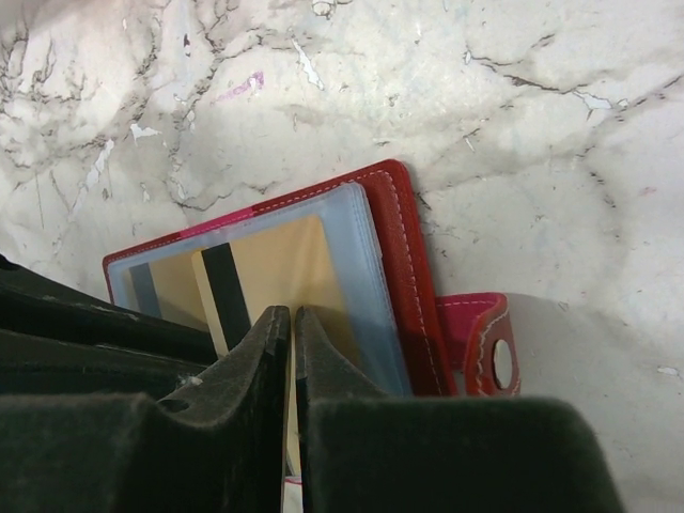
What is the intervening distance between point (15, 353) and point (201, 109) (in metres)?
0.104

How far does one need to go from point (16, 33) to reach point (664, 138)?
0.942 ft

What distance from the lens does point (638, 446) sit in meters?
0.116

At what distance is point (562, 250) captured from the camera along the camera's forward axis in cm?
11.8

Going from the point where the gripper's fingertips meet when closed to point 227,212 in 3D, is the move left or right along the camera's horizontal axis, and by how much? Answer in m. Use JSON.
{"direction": "left", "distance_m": 0.028}

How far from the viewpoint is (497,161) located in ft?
0.401

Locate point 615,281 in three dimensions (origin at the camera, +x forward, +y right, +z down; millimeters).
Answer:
(113, 64, 6)

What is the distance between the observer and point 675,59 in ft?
0.332

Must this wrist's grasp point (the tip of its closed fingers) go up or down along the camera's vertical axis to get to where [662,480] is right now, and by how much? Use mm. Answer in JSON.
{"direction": "down", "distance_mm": 33}

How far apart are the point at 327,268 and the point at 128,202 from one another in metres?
0.116

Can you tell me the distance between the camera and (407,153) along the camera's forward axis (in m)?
0.134

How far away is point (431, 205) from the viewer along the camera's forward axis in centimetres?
13.3

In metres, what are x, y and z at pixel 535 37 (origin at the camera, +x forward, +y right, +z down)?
(0.113, 0.046, -0.052)

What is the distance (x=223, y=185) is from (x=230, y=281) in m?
0.038

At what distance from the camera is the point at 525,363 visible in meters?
0.126

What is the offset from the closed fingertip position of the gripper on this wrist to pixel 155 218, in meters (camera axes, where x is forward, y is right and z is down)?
(0.047, -0.065, -0.036)

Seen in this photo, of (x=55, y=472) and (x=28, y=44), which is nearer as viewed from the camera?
(x=55, y=472)

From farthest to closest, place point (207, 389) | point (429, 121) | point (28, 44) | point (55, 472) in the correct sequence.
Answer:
point (28, 44) > point (429, 121) > point (207, 389) > point (55, 472)

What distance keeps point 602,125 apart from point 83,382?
15.3 centimetres

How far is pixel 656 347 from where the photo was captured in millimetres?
111

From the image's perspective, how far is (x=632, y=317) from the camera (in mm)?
112

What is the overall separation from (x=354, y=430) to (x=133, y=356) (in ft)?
0.428

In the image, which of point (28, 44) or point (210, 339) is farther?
point (28, 44)

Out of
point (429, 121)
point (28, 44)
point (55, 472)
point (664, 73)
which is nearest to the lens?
point (55, 472)

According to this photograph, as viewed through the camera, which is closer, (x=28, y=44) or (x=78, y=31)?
(x=78, y=31)

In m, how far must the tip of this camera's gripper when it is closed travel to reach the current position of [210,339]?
0.041

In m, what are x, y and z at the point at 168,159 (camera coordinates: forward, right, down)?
(0.185, -0.071, -0.040)
